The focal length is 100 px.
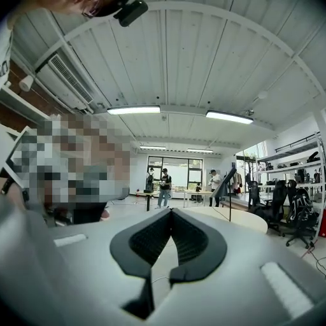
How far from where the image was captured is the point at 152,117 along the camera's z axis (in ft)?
7.587

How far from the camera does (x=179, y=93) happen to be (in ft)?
4.900

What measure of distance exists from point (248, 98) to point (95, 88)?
279.3 cm

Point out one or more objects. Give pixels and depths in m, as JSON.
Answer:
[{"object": "lamp", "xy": [224, 184], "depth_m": 0.616}]

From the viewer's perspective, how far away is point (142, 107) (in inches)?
59.72

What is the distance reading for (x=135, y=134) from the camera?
3345mm

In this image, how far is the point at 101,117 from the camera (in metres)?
2.283

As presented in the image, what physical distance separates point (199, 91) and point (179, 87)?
350mm

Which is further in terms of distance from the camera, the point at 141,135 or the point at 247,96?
the point at 141,135

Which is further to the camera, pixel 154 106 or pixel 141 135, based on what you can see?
pixel 141 135

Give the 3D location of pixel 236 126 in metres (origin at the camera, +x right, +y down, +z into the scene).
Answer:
(1.989, -0.995, 2.099)

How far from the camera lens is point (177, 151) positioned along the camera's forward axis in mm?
4398

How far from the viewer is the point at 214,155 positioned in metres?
4.189

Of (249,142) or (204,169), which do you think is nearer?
(249,142)

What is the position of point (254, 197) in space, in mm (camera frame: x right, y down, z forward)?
(1952, 764, 1484)

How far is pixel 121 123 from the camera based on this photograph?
99.66 inches

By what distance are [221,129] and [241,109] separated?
3.056ft

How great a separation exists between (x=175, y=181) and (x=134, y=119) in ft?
9.957
